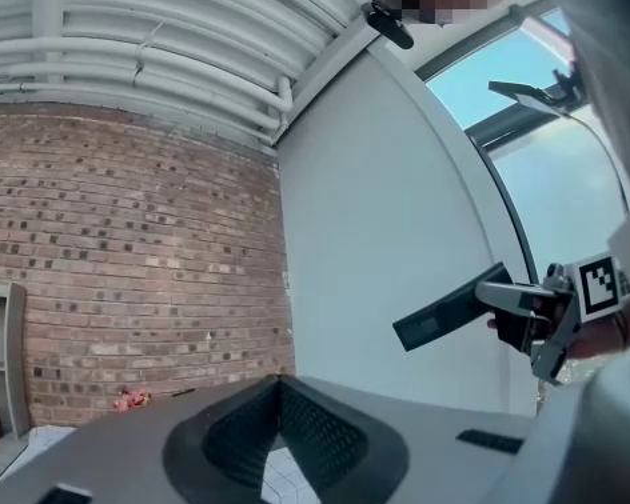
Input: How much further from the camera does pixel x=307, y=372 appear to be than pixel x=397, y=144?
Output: 15.4cm
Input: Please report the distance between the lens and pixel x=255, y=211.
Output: 130.7cm
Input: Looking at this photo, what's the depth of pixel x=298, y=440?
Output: 7.5cm
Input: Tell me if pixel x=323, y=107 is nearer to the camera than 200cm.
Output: Yes
